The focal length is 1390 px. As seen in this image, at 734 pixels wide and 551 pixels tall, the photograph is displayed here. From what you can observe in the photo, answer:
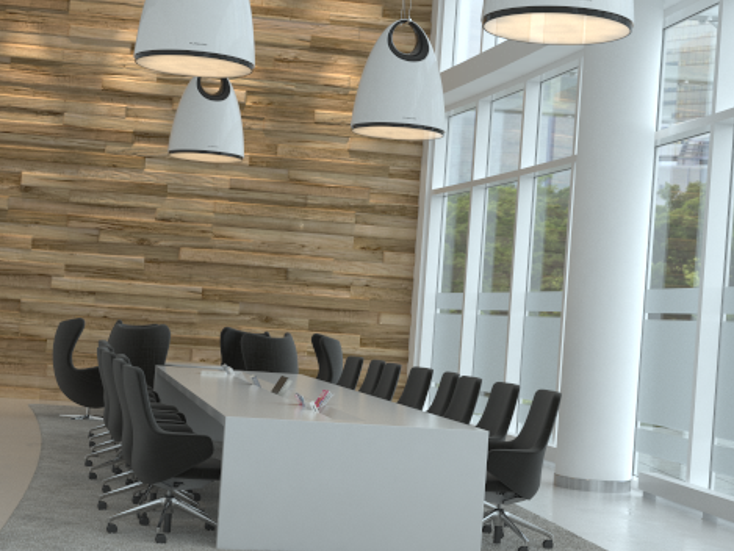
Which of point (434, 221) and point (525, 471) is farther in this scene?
point (434, 221)

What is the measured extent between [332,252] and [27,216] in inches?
163

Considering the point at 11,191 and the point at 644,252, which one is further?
the point at 11,191

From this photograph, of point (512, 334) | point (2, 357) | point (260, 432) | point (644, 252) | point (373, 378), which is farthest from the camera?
point (2, 357)

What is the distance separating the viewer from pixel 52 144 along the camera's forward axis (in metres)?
18.5

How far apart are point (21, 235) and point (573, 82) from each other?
7722mm

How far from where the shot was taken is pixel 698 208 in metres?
12.0

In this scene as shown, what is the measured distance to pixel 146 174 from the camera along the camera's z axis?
1868 cm

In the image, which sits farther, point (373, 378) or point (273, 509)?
point (373, 378)

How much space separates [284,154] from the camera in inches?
749

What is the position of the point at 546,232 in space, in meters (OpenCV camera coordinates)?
(2.00, -0.47, 15.55)

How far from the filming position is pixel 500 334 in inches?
658

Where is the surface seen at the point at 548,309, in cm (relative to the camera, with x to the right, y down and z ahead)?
(199, 37, 1531)

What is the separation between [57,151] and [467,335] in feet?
19.7

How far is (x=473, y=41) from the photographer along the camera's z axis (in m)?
18.4

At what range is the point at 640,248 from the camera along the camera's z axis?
1211 cm

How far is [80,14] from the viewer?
18.6 meters

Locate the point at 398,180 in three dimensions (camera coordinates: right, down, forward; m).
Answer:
(0.43, -1.30, 19.28)

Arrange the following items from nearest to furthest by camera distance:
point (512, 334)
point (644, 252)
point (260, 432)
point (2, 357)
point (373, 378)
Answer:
1. point (260, 432)
2. point (644, 252)
3. point (373, 378)
4. point (512, 334)
5. point (2, 357)

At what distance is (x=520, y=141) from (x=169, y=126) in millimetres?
5158

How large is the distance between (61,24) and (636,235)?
9592mm

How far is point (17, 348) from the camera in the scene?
18.3 meters

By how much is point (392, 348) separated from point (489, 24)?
11346 millimetres
